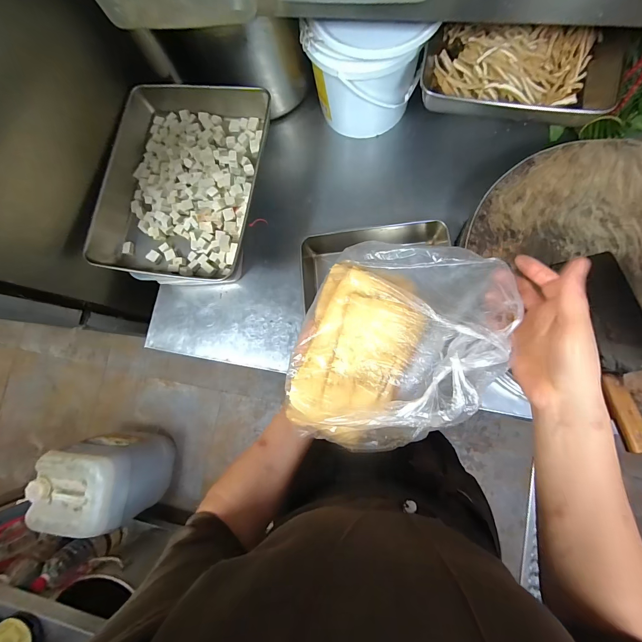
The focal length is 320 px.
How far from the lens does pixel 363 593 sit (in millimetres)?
197

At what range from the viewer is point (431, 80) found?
529mm

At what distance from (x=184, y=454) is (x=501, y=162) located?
4.661 ft

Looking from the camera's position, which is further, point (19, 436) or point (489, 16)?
point (19, 436)

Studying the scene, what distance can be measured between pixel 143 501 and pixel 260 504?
1040 millimetres

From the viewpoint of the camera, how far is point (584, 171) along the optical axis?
535 millimetres

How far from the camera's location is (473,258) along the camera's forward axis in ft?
1.157

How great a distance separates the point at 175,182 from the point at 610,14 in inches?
34.34

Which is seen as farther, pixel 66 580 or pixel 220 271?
pixel 66 580

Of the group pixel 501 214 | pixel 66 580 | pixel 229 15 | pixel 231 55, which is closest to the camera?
pixel 229 15

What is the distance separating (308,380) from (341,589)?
0.629 ft

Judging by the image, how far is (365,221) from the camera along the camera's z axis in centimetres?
65.4

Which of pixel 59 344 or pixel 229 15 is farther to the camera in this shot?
pixel 59 344

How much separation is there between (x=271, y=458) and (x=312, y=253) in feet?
1.297

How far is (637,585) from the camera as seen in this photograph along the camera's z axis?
25.8 centimetres

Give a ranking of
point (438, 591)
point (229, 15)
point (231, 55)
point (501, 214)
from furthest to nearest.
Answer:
point (231, 55), point (501, 214), point (229, 15), point (438, 591)

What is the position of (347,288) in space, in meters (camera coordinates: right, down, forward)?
(0.030, -0.037, 0.362)

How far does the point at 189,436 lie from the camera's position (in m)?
1.306

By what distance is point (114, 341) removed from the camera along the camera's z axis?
4.699ft

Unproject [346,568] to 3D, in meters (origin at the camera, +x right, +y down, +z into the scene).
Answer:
(0.017, 0.166, 0.211)

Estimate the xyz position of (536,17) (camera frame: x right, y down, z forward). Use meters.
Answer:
(0.471, -0.664, 0.702)

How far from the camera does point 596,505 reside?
271 millimetres

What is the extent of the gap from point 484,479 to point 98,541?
4.532 feet
